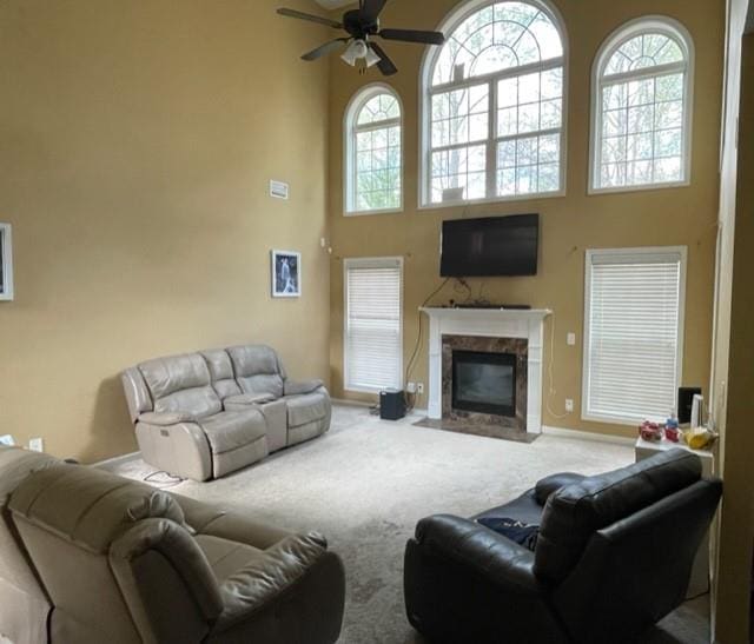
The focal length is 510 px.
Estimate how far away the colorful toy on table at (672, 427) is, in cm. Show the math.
Opposite edges: (672, 415), (672, 442)
True size ≈ 17.1 cm
Size in the image = 442 - 415 = 27 px
Distance from the camera = focal length × true size / size in the image = 510 × 17.1 / 27 = 323.0 cm
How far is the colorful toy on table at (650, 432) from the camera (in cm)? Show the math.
Opposite edges: (638, 431), (662, 431)
True size ≈ 15.2 cm
Size in the image = 662 - 638 = 24 px
Distance from the camera = focal length × true size / size in the image = 510 × 15.2 / 24 = 323.0 cm
